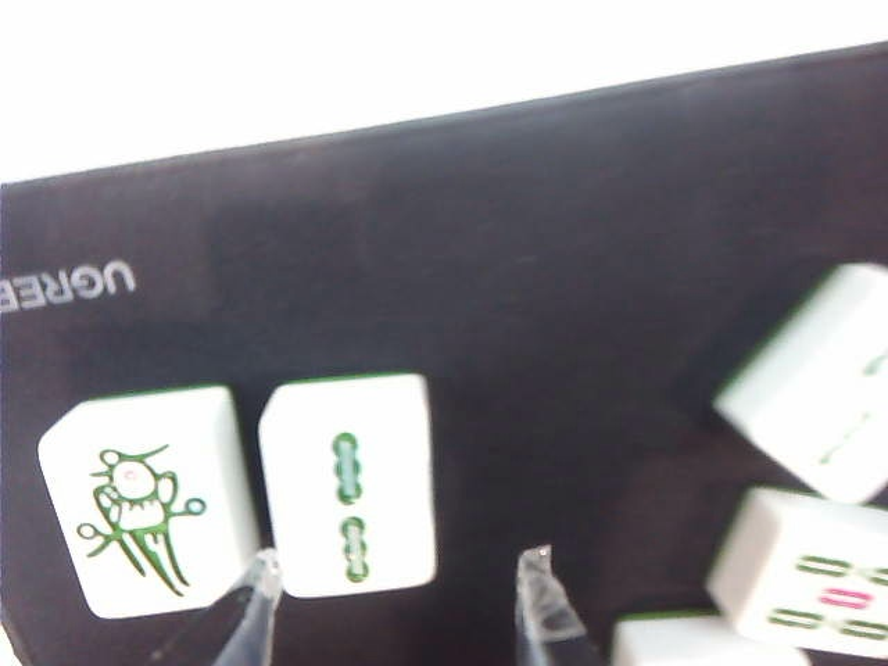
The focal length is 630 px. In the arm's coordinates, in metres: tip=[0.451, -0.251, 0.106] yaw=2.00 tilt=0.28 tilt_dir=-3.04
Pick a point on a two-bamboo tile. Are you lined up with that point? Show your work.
Two-bamboo tile: at (348, 479)
Going straight down, the gripper lands at: (395, 476)
Error right in the image ≈ -0.009 m
Error up in the image ≈ 0.000 m
Image right, in the arm's axes = (cos(yaw), sin(yaw)) = (cos(2.00), sin(2.00)) = (-0.416, 0.909)
Image up, in the arm's axes = (-sin(yaw), cos(yaw)) = (-0.909, -0.416)
Move = error right × image right + error up × image up = -0.009 × (-0.416, 0.909) + 0.000 × (-0.909, -0.416) = (0.004, -0.008) m
Goal = tip + move = (0.451, -0.251) + (0.004, -0.008) = (0.455, -0.259) m
Distance to move = √(0.004² + (-0.008)²) = 0.009 m
Lined up (within 0.02 m)? 0.009 < 0.02, so yes
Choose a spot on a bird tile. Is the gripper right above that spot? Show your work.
Bird tile: at (146, 491)
Going straight down, the gripper lands at: (395, 476)
Error right in the image ≈ -0.049 m
Error up in the image ≈ -0.002 m
Image right, in the arm's axes = (cos(yaw), sin(yaw)) = (cos(2.00), sin(2.00)) = (-0.416, 0.909)
Image up, in the arm's axes = (-sin(yaw), cos(yaw)) = (-0.909, -0.416)
Move = error right × image right + error up × image up = -0.049 × (-0.416, 0.909) + (-0.002) × (-0.909, -0.416) = (0.022, -0.044) m
Goal = tip + move = (0.451, -0.251) + (0.022, -0.044) = (0.473, -0.295) m
Distance to move = √(0.022² + (-0.044)²) = 0.049 m
Lined up (within 0.02 m)? 0.049 ≥ 0.02, so no
